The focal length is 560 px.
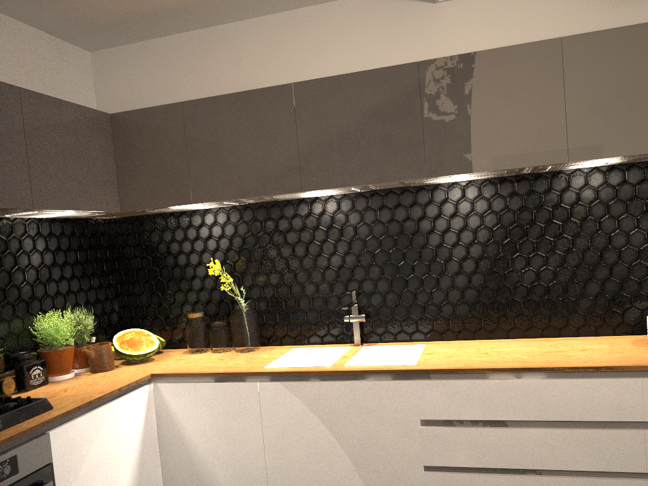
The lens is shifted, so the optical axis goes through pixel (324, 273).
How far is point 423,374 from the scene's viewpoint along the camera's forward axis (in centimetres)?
241

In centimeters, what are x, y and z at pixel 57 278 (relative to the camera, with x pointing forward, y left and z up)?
(301, 143, -2)

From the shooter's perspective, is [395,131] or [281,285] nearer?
[395,131]

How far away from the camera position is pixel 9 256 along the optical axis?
2718mm

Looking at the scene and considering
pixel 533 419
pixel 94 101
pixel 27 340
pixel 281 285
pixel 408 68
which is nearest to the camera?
pixel 533 419

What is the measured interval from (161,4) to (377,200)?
1.48 metres

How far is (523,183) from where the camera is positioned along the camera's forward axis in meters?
2.77

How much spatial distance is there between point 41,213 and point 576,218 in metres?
2.55

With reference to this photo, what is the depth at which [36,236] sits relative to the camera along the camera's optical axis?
289cm

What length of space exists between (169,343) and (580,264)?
234 cm

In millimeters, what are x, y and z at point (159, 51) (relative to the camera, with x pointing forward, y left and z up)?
(3280, 965, 1301)

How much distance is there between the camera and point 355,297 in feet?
9.83

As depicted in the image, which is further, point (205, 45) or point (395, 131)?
point (205, 45)

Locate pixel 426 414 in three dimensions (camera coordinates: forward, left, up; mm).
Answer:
(2403, -438, -604)

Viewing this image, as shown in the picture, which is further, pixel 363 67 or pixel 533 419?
pixel 363 67

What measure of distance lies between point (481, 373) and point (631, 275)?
3.16 feet

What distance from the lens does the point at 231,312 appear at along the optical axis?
3.13m

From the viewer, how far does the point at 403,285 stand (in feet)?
9.78

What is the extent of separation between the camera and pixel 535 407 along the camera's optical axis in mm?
2275

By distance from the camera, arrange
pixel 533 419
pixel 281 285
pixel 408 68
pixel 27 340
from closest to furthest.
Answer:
pixel 533 419 → pixel 408 68 → pixel 27 340 → pixel 281 285

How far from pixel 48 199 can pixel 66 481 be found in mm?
1219

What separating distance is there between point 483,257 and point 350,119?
0.96 metres

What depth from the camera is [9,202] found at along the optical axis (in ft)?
7.62
